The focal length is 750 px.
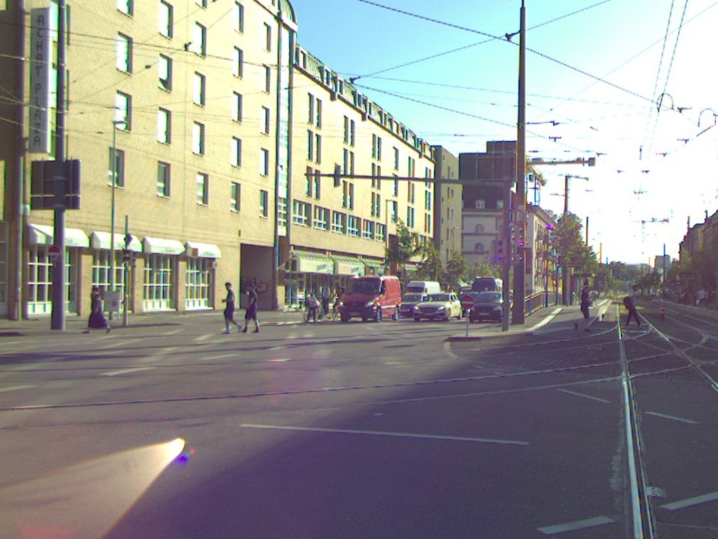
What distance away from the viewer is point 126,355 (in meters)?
15.6

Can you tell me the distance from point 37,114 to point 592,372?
89.0ft

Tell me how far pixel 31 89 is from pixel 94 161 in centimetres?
507

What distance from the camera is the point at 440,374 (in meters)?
12.5

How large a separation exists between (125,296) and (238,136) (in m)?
14.7

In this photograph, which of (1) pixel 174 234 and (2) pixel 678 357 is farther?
(1) pixel 174 234

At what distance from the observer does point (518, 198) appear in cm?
3215

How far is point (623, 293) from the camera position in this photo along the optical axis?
29699 mm

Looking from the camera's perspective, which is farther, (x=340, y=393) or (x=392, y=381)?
(x=392, y=381)

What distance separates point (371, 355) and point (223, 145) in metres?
34.7

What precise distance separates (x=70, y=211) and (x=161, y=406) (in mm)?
28380

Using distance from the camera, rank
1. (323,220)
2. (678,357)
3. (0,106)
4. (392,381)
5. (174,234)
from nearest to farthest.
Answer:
(392,381) < (678,357) < (0,106) < (174,234) < (323,220)

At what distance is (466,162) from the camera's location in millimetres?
28044

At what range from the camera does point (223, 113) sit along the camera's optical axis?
157 ft

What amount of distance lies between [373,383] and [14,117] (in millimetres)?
26263

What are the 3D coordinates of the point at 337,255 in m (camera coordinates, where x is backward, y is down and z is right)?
(-65.78, -1.18, -1.74)

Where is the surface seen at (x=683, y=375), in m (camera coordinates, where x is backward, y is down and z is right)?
(-12.25, 1.75, 5.57)

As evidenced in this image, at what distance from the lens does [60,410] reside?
9.02m

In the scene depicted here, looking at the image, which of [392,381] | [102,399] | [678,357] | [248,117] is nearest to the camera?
[102,399]

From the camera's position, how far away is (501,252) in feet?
89.0

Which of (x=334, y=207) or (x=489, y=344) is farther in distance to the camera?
(x=334, y=207)

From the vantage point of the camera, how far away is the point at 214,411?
912 centimetres

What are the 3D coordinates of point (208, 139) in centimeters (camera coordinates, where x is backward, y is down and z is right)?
(-4624, -750, -885)
